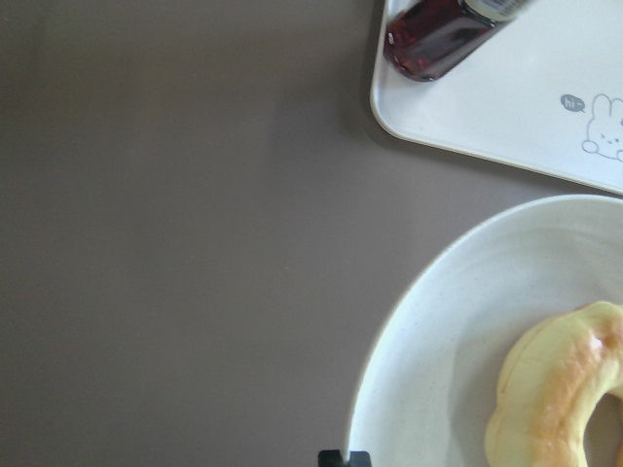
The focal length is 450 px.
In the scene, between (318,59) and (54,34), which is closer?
(54,34)

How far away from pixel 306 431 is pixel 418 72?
29.0cm

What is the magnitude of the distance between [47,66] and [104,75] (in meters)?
0.037

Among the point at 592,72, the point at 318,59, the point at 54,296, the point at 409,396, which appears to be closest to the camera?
the point at 409,396

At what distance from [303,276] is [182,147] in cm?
12.9

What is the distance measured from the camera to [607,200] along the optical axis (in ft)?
0.584

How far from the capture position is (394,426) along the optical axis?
0.560 ft

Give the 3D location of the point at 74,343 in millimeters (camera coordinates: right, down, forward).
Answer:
(-155, 70, 295)

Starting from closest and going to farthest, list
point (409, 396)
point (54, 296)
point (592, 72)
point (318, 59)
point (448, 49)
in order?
1. point (409, 396)
2. point (54, 296)
3. point (448, 49)
4. point (318, 59)
5. point (592, 72)

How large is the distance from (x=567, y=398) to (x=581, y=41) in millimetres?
400

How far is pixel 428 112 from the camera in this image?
1.251ft

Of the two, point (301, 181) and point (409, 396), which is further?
point (301, 181)

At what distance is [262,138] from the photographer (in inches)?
13.44

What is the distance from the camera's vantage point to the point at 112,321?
30.2 centimetres

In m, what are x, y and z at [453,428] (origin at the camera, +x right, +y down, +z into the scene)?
(0.055, 0.075, 0.176)

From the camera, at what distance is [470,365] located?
18.0cm

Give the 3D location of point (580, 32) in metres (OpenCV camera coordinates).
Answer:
(0.258, -0.196, 0.433)

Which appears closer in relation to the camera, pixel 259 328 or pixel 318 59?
pixel 259 328

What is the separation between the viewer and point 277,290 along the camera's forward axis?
0.334m

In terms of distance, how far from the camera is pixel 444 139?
382 millimetres

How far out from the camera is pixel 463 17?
0.970 ft

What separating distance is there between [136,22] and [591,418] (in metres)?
0.365

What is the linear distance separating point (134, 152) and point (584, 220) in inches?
10.80
